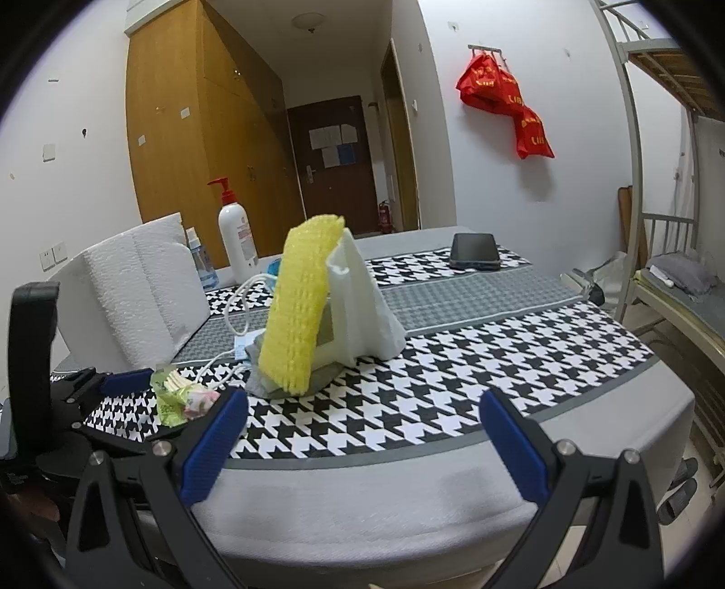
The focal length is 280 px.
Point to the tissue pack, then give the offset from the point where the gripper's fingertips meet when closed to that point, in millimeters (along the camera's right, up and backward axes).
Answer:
(181, 399), offset (-130, -28, -30)

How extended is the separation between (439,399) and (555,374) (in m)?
0.097

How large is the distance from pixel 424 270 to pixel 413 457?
29.3 centimetres

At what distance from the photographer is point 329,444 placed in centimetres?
16.2

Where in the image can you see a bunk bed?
[635, 151]

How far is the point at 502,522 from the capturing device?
0.095 metres

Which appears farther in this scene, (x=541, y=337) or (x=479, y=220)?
(x=479, y=220)

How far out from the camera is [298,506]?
0.124m

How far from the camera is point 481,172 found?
1197 mm

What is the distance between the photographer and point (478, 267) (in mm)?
372

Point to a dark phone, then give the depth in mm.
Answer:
(474, 258), 383 mm

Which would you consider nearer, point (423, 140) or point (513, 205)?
point (513, 205)

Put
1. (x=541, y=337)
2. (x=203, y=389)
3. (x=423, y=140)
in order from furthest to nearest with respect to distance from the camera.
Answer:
(x=423, y=140), (x=541, y=337), (x=203, y=389)

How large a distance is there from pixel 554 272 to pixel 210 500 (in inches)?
74.69

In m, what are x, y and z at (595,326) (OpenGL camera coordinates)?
(0.236, -0.019, -0.208)

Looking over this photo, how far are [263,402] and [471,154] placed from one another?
4.639 ft

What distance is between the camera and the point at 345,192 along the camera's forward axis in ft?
12.080

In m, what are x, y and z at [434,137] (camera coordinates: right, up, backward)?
(0.404, 0.967, -1.324)

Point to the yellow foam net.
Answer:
(301,312)

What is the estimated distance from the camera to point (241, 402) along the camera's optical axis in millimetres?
100

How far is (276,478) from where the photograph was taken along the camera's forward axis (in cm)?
14.1

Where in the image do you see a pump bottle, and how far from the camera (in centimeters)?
(236,239), 43.5 centimeters
